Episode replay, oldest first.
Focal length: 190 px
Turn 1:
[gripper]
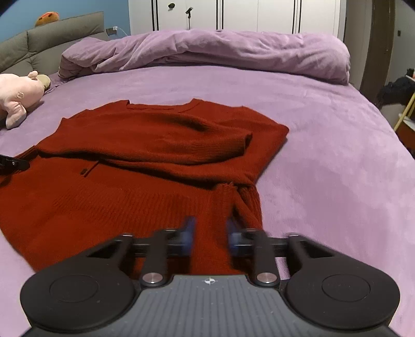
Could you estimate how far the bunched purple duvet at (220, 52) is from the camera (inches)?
25.5 inches

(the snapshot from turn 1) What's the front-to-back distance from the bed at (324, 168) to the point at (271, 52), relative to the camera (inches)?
15.4 inches

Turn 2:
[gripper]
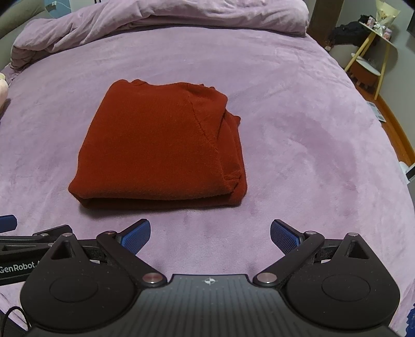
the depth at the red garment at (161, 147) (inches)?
9.3 inches

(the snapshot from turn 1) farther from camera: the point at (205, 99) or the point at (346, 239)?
The point at (205, 99)

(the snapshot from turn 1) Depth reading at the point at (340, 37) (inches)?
47.5 inches

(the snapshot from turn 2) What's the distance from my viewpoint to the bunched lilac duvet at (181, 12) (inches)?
22.3 inches

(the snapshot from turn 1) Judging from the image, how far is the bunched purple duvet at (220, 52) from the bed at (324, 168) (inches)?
25.4 inches

